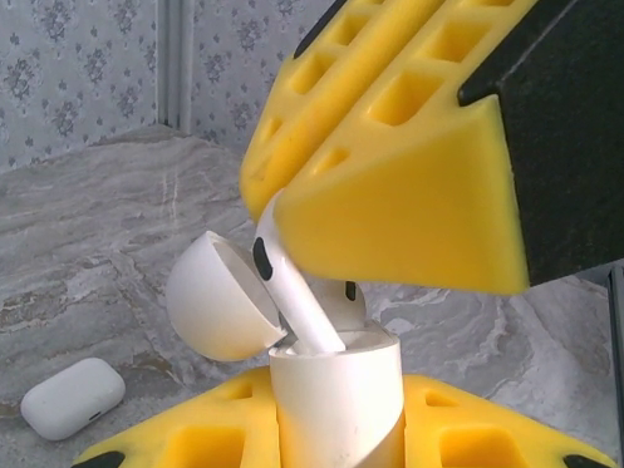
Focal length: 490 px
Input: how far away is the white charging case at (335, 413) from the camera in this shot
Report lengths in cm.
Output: Looks like 7.0 cm.
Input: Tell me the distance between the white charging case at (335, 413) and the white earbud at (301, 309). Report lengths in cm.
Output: Just about 1.6 cm.
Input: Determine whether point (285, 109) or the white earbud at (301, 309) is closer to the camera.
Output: The white earbud at (301, 309), it seems.
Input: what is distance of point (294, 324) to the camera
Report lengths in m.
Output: Estimated at 0.076 m.
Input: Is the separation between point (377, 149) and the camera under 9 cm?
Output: yep
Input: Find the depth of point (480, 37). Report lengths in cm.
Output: 7.1 cm.
